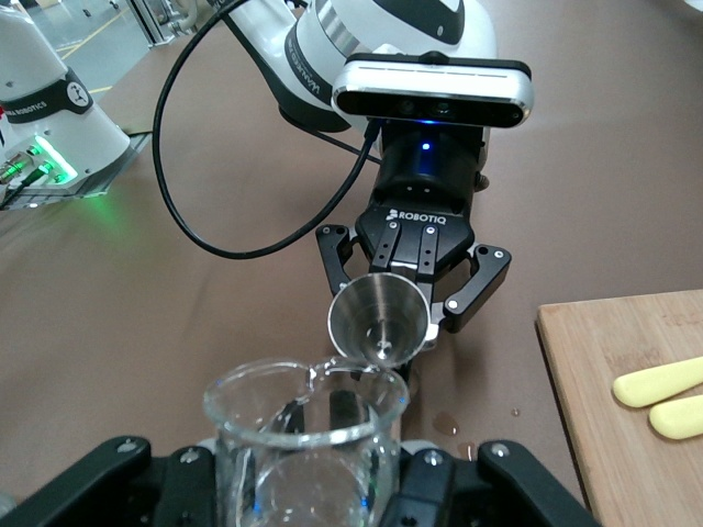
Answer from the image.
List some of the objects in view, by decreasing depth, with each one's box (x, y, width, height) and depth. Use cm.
yellow handled utensil: [613, 357, 90, 50]; 27.8 cm
yellow handled utensil: [649, 395, 54, 44]; 26.2 cm
wooden cutting board: [538, 290, 165, 237]; 25.5 cm

